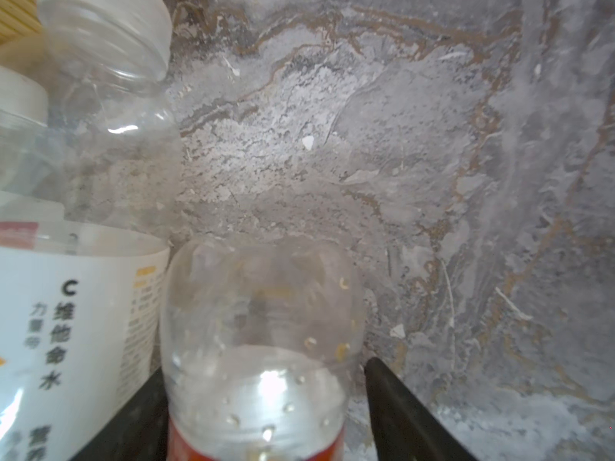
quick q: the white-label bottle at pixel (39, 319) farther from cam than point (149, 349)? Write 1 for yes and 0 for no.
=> 0
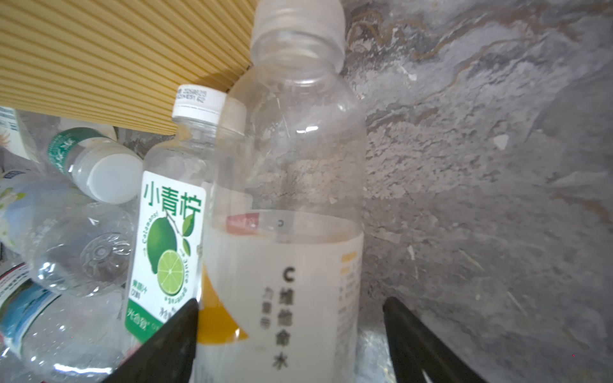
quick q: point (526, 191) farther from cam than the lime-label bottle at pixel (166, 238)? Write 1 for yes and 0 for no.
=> 0
